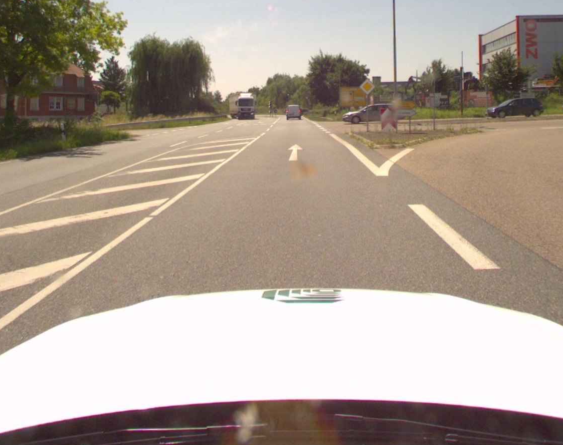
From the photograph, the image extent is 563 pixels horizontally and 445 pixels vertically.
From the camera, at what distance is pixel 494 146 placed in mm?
16516

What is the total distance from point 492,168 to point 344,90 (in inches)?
1966

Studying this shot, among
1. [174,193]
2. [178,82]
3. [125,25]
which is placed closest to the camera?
[174,193]

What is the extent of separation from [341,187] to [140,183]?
4.39 meters

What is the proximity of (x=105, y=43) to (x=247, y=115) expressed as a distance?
42.6 metres

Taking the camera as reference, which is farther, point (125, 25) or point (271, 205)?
point (125, 25)

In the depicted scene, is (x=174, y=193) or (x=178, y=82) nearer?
(x=174, y=193)

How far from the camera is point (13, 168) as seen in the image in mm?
14428

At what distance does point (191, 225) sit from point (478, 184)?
5543 mm

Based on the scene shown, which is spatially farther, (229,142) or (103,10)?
(103,10)

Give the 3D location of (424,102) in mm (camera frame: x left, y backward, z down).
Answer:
(-15139, -49851, -12424)

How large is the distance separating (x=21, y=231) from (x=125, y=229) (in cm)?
138

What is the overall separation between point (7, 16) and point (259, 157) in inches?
490

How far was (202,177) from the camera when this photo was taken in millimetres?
11149

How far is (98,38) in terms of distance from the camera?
28439 mm

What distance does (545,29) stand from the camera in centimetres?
6778

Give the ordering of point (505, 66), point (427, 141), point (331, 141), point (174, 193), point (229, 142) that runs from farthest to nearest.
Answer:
point (505, 66)
point (229, 142)
point (331, 141)
point (427, 141)
point (174, 193)

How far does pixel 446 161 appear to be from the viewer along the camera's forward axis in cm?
1258

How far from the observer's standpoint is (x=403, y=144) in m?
16.1

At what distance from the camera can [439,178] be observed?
9.88 m

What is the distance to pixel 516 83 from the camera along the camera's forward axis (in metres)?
49.8

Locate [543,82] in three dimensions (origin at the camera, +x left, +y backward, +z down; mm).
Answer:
(-35816, -63077, -18487)

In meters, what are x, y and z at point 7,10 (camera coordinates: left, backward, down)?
(12.51, -20.79, -9.39)
